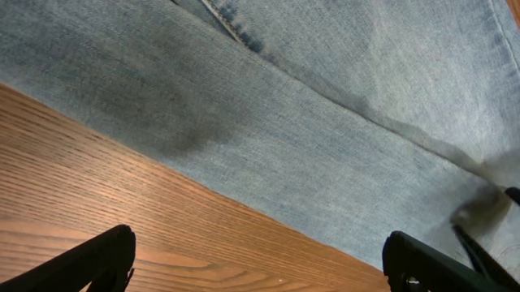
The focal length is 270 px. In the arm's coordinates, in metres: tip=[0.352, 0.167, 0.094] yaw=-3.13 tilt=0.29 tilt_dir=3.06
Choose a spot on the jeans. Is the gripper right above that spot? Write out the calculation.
Jeans: pixel (304, 118)
Where the gripper would land: (217, 129)
Error right in the image ~ 0.065 m
Error up in the image ~ 0.001 m
Image right, in the arm's axes = (cos(yaw), sin(yaw)) = (cos(-3.13), sin(-3.13)) = (-1.000, -0.012)
Image up, in the arm's axes = (-sin(yaw), cos(yaw)) = (0.012, -1.000)
Move = error right * image right + error up * image up = 0.065 * (-1.000, -0.012) + 0.001 * (0.012, -1.000) = (-0.065, -0.002) m
Goal = tip + move = (0.352, 0.167) + (-0.065, -0.002) = (0.287, 0.165) m
Length of the move = sqrt((-0.065)**2 + (-0.002)**2) = 0.065 m
Lined up (within 0.02 m)? 0.065 >= 0.02, so no
